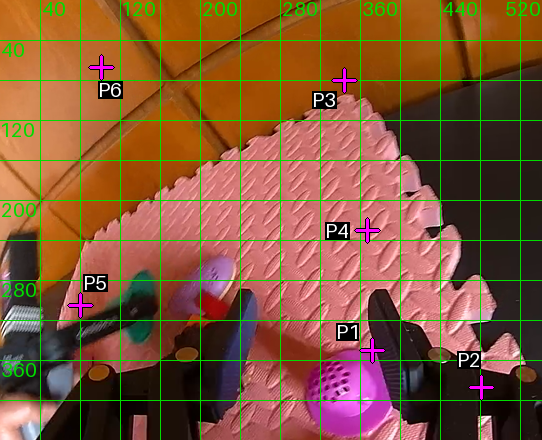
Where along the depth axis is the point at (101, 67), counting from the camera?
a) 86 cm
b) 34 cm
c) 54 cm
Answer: b)
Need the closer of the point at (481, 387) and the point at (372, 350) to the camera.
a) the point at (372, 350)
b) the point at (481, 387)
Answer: b)
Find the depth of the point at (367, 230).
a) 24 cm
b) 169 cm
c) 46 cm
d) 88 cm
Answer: a)
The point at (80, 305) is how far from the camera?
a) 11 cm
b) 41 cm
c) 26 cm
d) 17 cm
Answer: b)
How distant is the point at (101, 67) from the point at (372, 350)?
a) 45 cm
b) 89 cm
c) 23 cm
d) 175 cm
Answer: a)
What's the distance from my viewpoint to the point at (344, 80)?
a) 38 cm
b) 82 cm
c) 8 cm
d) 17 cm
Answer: a)
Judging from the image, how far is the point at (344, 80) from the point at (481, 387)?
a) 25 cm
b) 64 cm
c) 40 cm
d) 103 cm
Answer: c)
